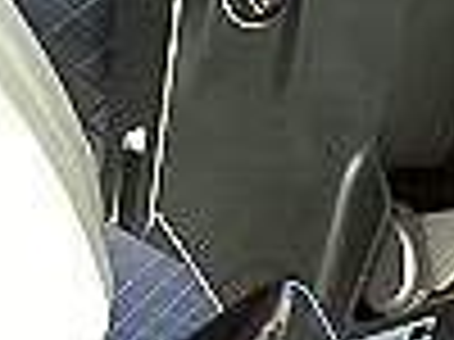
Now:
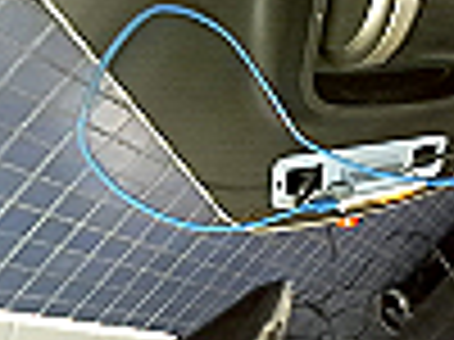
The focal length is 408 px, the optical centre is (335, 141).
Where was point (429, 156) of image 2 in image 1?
[422, 333]
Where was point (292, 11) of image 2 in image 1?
[346, 272]
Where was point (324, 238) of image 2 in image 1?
out of view
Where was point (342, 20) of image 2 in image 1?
[379, 286]
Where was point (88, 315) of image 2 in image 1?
out of view
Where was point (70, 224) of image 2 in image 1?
out of view
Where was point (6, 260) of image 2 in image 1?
out of view
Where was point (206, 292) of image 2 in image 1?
out of view
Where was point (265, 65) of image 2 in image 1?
[323, 300]
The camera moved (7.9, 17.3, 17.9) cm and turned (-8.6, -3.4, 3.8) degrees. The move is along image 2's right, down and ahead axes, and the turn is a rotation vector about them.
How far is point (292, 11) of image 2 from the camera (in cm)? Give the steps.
In image 1: (346, 272)
Lens distortion: small
With the camera's turn undone = (346, 272) rotated by (8.6, 3.4, -3.8) degrees = (376, 206)
Shift in y = 206 - 11 = 195 px
Pixels from centre = 206 - 141 = 65 px
Depth = (focal length · move down - pixels from centre · move ahead) / shift = (408 · 17.3 - 65 · 17.9) / 195 = (7058.4 - 1163.5) / 195 = 5894.9 / 195 = 30.2 cm
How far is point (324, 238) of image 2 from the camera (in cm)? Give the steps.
In image 1: out of view, so can't triangulate
Estimated depth ≈ 102.5 cm
